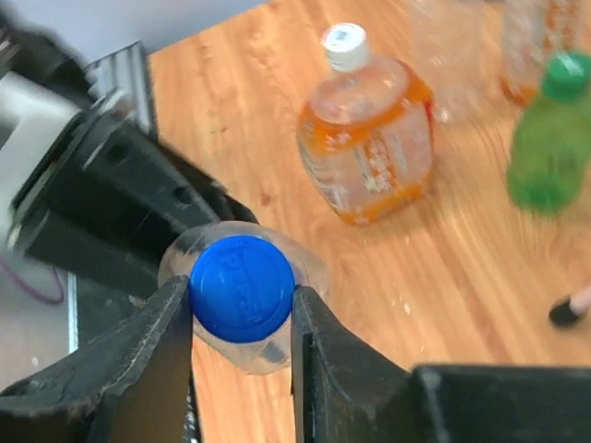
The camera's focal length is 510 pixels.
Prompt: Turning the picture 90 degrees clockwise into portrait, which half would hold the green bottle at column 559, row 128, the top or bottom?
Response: Bottom.

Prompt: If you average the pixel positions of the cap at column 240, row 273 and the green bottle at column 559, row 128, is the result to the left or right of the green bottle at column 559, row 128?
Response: Left.

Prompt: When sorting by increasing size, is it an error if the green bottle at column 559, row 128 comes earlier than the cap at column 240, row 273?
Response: Yes.

